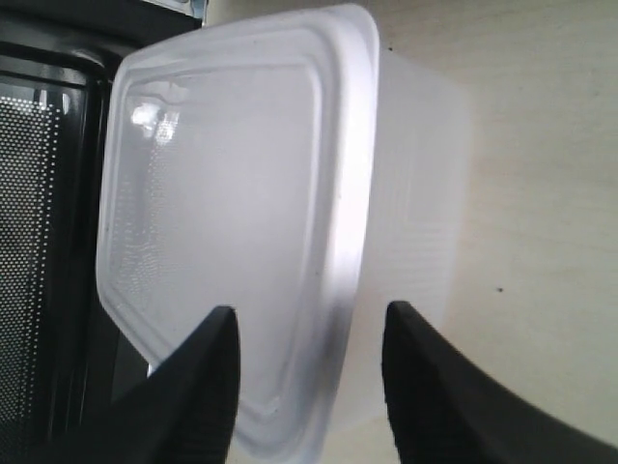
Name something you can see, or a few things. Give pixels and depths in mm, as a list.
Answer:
- open door [38, 243]: 273 mm

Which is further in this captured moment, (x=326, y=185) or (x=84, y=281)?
(x=84, y=281)

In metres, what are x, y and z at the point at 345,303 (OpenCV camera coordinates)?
(0.010, 0.024, 0.124)

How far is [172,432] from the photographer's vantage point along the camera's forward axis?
0.068m

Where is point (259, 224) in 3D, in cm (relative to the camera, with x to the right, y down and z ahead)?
(-1.5, 0.4, 14.8)

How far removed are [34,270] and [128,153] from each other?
9.7 cm

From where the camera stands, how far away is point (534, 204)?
0.463ft

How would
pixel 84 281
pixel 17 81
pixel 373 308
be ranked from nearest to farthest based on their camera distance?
pixel 373 308 < pixel 17 81 < pixel 84 281

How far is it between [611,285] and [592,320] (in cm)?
1.1

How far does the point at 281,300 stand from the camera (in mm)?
137

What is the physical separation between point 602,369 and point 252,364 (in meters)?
0.096

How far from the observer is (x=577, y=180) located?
0.133 metres

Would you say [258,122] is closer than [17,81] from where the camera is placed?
Yes

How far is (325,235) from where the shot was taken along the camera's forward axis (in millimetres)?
123

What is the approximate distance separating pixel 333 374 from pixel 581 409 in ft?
0.223

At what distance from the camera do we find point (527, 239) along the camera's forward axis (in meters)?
0.143

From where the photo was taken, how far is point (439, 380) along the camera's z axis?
82mm

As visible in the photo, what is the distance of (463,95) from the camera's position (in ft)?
0.529
